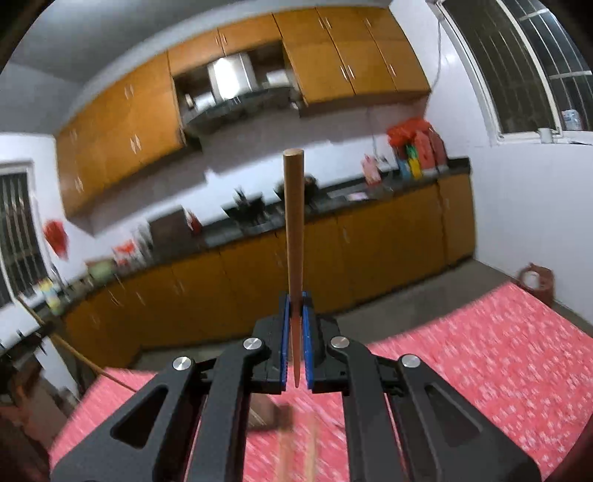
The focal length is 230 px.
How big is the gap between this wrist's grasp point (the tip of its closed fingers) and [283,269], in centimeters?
129.7

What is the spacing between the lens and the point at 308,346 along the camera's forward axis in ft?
0.253

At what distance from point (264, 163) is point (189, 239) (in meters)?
0.888

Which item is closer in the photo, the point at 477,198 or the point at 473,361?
the point at 473,361

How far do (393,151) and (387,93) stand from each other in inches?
21.58

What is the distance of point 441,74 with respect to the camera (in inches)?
45.00

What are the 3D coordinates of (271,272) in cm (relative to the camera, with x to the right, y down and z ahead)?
(-15.6, 19.7, 141.6)

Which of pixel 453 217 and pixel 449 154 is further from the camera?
pixel 449 154

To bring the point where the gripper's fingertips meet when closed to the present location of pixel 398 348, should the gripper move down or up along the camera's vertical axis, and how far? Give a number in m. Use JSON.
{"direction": "down", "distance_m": 0.176}

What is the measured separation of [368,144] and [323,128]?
0.416 m

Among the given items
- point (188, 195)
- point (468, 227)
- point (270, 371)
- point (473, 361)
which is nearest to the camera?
point (270, 371)

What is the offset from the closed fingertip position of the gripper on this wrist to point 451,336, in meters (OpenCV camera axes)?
(0.310, 0.155, 0.220)

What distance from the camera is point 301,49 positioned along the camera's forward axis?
1.255 metres

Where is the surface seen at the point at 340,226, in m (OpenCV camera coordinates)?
(0.271, -0.086, 1.373)

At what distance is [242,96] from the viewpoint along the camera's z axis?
1.263m

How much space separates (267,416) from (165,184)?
204.1cm

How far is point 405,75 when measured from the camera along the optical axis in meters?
1.324

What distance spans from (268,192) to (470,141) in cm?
168.8

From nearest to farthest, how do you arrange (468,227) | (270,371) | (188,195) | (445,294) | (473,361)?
(270,371), (473,361), (445,294), (468,227), (188,195)

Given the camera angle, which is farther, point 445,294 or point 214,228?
point 214,228

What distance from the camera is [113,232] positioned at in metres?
1.839

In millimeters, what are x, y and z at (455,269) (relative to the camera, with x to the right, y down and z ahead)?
(1296, 235, 1521)

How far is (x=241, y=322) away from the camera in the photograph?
149.6 cm

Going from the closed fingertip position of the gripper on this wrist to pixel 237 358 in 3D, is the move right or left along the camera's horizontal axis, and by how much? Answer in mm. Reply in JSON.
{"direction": "left", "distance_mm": 21}

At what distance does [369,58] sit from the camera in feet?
4.216

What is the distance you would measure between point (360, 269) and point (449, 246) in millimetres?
758

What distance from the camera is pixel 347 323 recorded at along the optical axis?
4.678 feet
